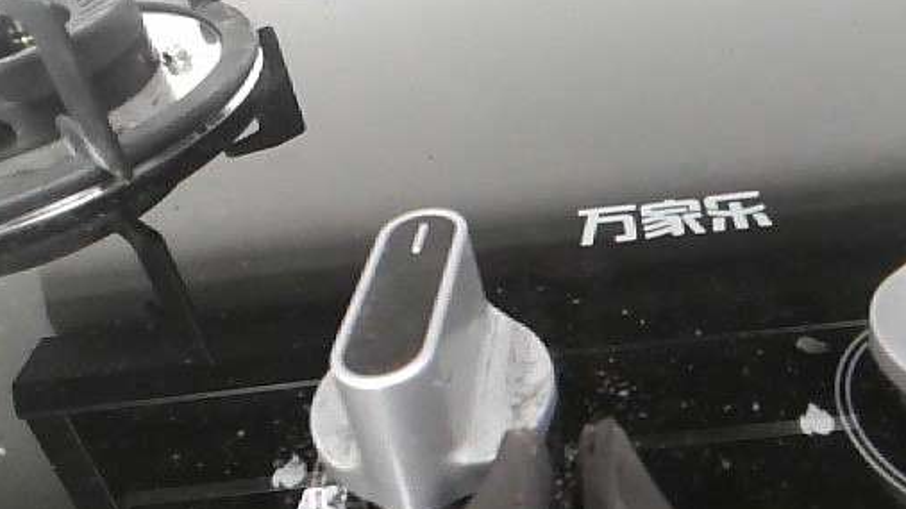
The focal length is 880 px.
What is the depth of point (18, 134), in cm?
25.5
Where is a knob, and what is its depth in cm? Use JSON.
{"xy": [435, 374], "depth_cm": 12.8}
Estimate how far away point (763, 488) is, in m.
0.152
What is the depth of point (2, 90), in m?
0.247
